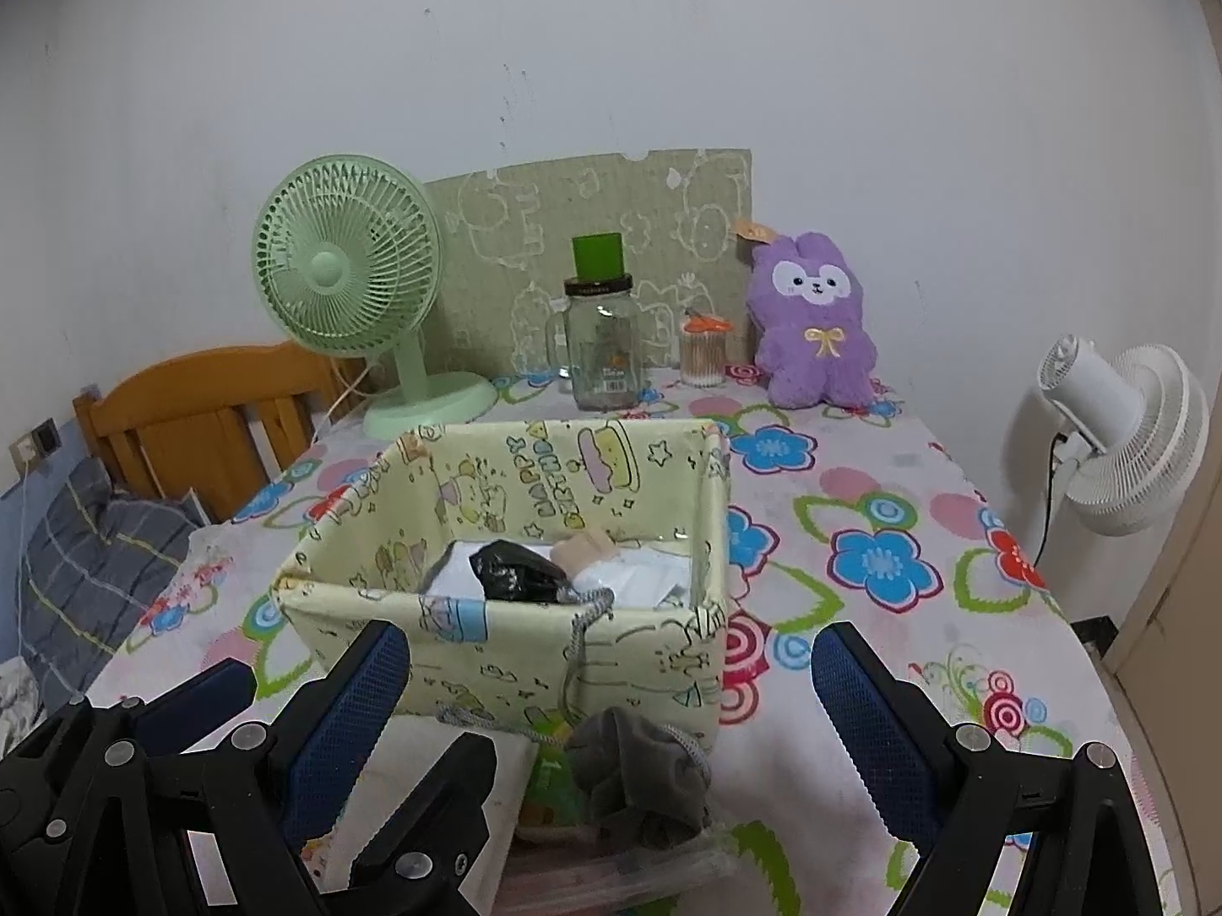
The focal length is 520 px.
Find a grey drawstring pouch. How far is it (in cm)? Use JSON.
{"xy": [638, 773], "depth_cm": 15.3}
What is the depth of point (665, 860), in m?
0.15
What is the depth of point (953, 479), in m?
0.38
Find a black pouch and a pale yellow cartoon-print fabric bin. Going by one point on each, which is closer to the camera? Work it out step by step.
Black pouch: at (517, 570), depth ~ 27.3 cm
Pale yellow cartoon-print fabric bin: at (478, 638), depth ~ 18.2 cm
Depths: 18.2 < 27.3
Closer to the camera: pale yellow cartoon-print fabric bin
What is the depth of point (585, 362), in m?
0.53
